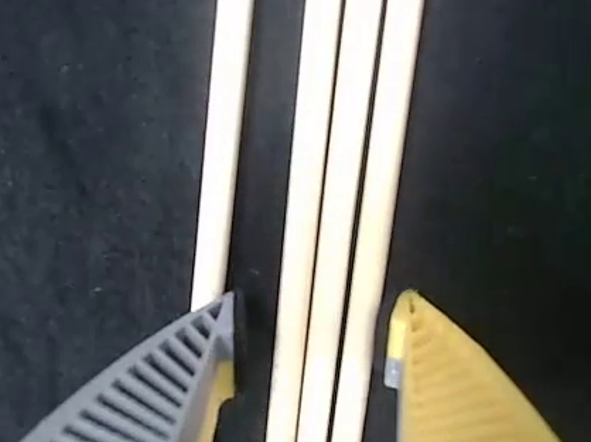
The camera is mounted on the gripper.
Prompt: need distance the point at (57, 434) to the point at (578, 283)
Give it in m. No need to be exact. Digits only.
Response: 0.11

Prompt: need distance the point at (403, 192) to the point at (120, 211)
Give it in m. No need to be exact. Digits only.
Response: 0.07

Prompt: need distance the point at (116, 48) to the point at (81, 369)
Give it in m. No need to be exact. Digits only.
Response: 0.09

Prompt: Tell me the distance from the camera to the point at (403, 192). Give it in m. No need to be exact. Digits only.
Response: 0.14

Prompt: What's the z-distance of the point at (120, 211) from the camera in m? No need to be exact. Digits only.
Response: 0.16

Prompt: What is the depth value of the point at (578, 283) in m? No need to be exact. Digits only.
Response: 0.14

Prompt: Tell me the distance from the camera to the point at (57, 434). Give it in m. No need to be exact. Digits only.
Response: 0.09

